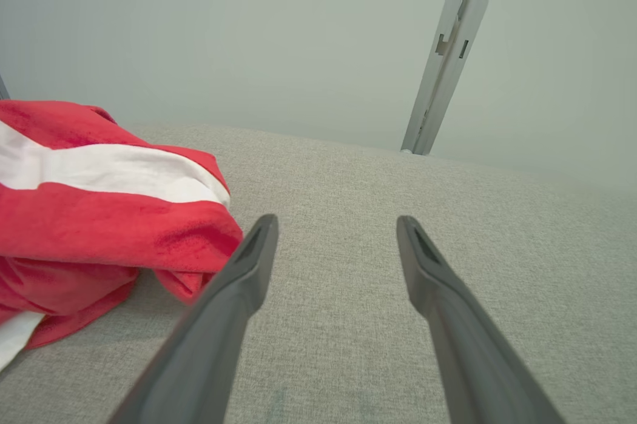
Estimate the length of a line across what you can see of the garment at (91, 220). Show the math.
Actual size ≈ 13.6 cm
Edges: (91, 106), (91, 321)
Size in pixels = 321 − 106 = 215 px
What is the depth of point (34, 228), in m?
0.131
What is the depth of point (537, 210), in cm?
34.1
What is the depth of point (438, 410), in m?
0.169
